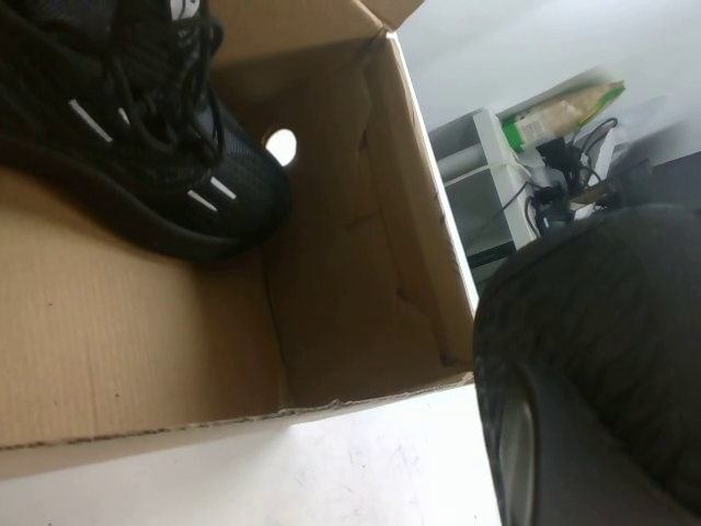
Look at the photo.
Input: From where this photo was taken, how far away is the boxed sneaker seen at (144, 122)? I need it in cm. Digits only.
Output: 27.4
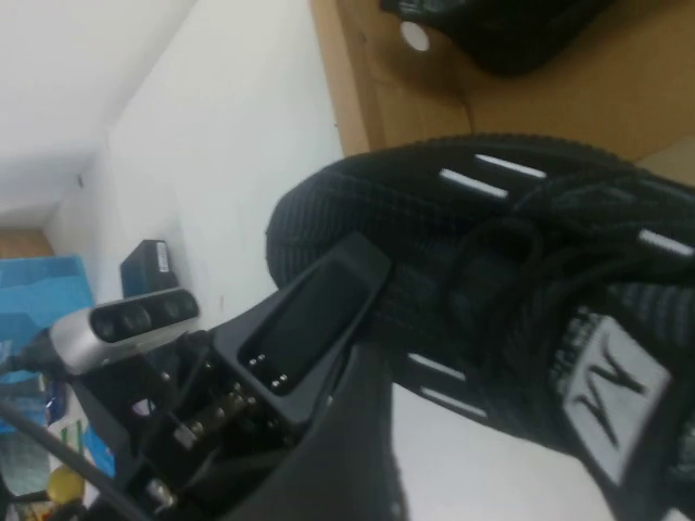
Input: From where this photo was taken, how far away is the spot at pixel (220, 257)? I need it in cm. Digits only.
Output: 80.4
